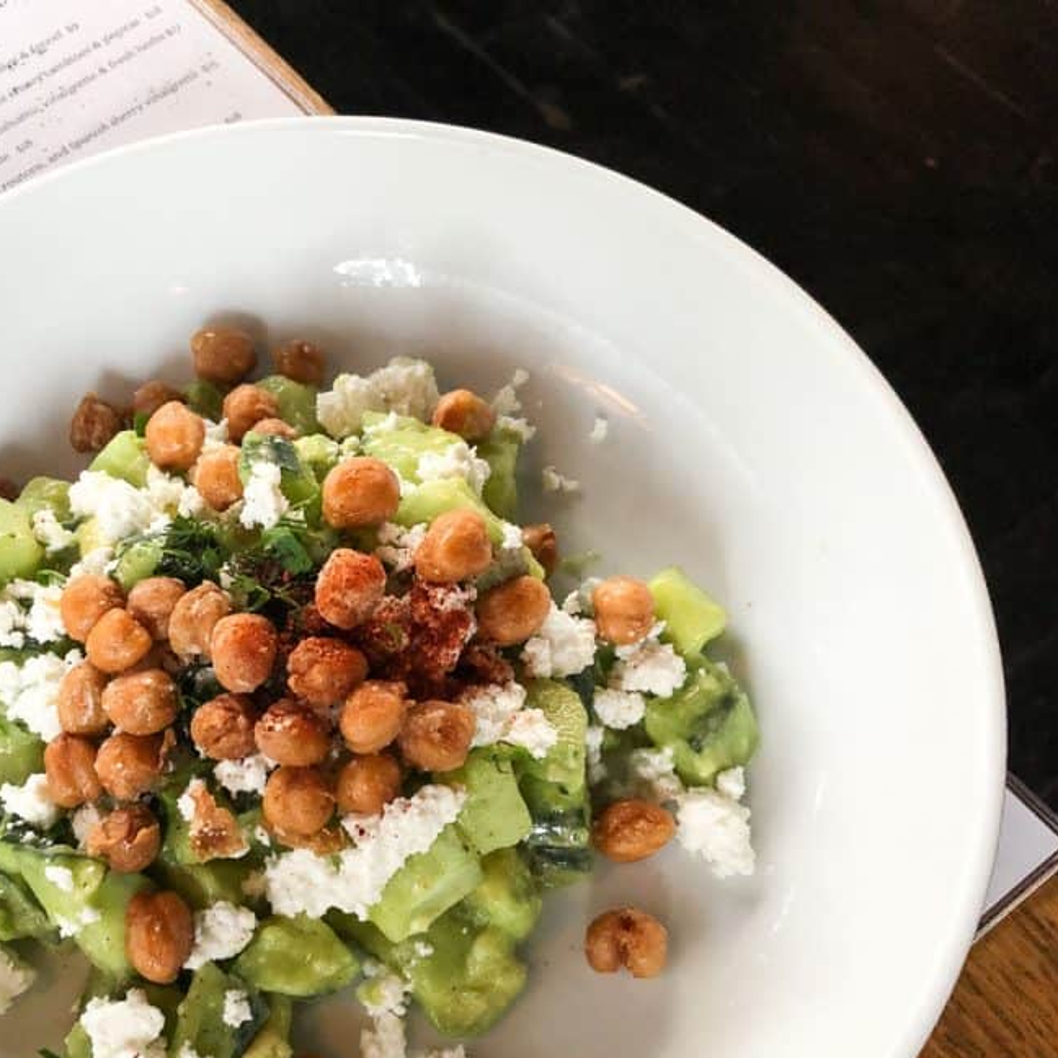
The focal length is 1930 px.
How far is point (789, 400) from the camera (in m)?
0.284
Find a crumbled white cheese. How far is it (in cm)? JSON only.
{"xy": [363, 857], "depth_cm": 26.3}
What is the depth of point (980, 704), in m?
0.260
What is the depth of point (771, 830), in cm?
28.7
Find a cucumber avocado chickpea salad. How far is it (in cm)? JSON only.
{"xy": [293, 732], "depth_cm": 26.1}
